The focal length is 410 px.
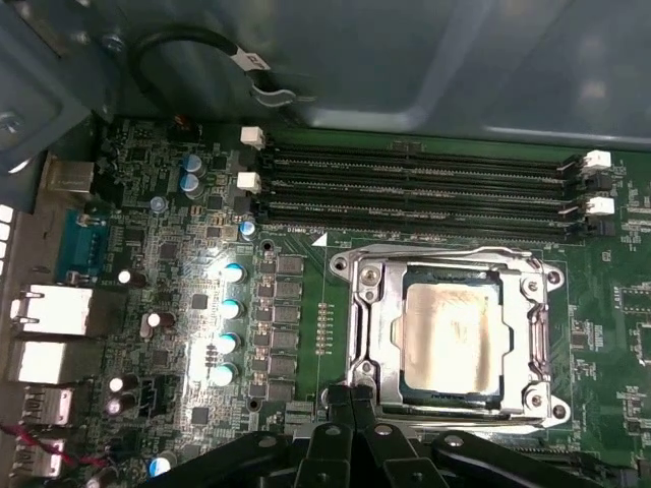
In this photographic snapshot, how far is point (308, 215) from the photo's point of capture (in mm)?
176

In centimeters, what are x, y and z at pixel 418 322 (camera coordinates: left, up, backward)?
(-3.9, -3.0, -16.5)

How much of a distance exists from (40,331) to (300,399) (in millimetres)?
99

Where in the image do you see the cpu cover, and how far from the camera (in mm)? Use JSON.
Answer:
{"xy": [366, 326], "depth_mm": 167}

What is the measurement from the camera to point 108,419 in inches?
6.29

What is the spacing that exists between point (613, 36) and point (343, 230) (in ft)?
0.37

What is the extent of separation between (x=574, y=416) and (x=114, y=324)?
0.19m

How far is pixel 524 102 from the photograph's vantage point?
0.16m

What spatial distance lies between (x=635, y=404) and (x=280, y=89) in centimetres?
19.9

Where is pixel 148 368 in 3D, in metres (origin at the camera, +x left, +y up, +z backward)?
(0.072, -0.050, -0.166)

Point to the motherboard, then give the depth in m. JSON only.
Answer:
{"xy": [305, 337], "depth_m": 0.169}

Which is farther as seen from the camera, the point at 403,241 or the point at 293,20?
the point at 403,241

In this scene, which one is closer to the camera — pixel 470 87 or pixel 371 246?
pixel 470 87

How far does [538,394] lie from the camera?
0.528ft

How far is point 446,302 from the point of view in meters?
0.17

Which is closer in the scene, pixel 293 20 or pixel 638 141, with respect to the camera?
pixel 293 20

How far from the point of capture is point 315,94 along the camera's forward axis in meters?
0.17

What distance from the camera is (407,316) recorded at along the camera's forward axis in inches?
6.50

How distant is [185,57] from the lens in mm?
144
